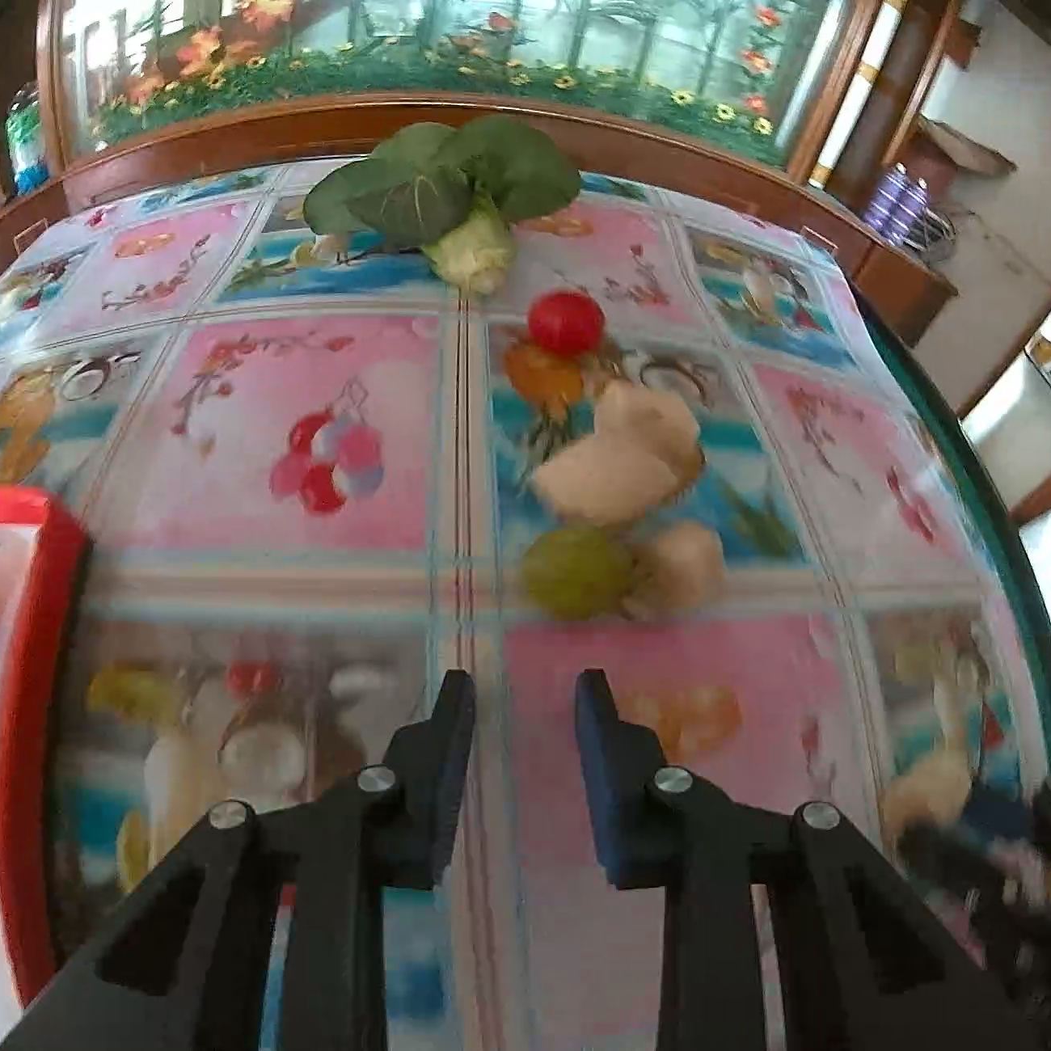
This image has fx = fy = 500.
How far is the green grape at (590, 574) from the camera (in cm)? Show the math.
True span ≈ 3.1 cm
Edges: (518, 574), (635, 574)
Span in the image = 635 - 518 = 117 px
Depth = focal length · true span / span in the image = 500 · 3.1 / 117 = 13.2 cm
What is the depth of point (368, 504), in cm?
15.2
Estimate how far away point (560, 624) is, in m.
0.143
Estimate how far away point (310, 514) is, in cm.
14.7
